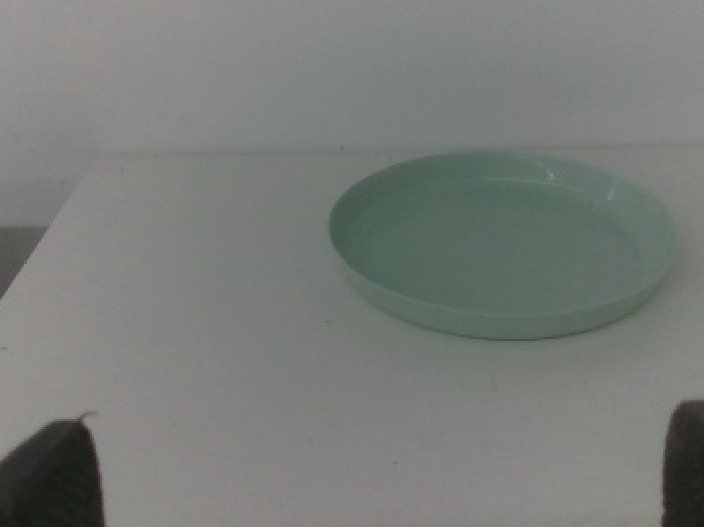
### How far does the TCP still need to travel forward to reach the level of the mint green bowl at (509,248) in mm? Digits only.
373

### Tell me the sideways distance I'd have to cover to line up with the mint green bowl. (Unit: mm) Digits only. Positive means right.
83

